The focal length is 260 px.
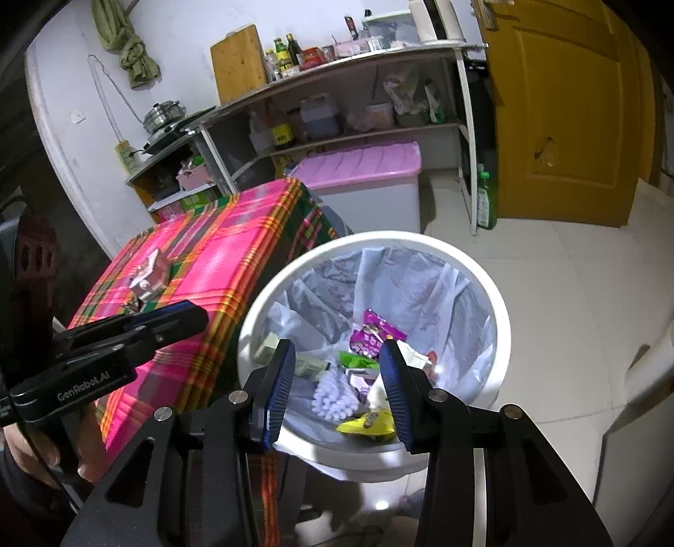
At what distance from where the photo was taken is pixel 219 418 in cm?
6.6

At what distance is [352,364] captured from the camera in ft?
1.00

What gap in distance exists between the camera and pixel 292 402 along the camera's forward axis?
0.722 feet

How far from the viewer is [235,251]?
1.017 ft

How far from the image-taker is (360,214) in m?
0.94

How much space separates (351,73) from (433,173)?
674 millimetres

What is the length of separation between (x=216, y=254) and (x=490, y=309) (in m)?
0.33

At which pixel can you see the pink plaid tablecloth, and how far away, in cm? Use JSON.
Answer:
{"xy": [219, 261], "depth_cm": 30.6}

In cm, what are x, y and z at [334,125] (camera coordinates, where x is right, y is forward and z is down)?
(-0.4, 101.2, -70.9)

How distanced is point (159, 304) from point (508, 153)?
1109 mm

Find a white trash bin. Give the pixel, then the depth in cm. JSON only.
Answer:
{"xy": [501, 312], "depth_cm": 18.3}

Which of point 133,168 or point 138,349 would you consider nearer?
point 138,349

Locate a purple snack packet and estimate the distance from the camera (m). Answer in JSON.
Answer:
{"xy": [375, 333], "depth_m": 0.332}

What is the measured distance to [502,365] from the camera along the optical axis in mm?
154

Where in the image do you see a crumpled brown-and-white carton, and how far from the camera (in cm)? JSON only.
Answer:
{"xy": [150, 274], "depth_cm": 28.8}

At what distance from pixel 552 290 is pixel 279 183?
2.883ft

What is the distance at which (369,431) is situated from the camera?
7.06 inches

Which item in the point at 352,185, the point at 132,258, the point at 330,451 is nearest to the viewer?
the point at 330,451

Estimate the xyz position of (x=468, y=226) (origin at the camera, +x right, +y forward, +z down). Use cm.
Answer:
(56.0, 97.2, -23.9)

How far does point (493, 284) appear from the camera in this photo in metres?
0.20

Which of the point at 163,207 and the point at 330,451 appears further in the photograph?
the point at 163,207
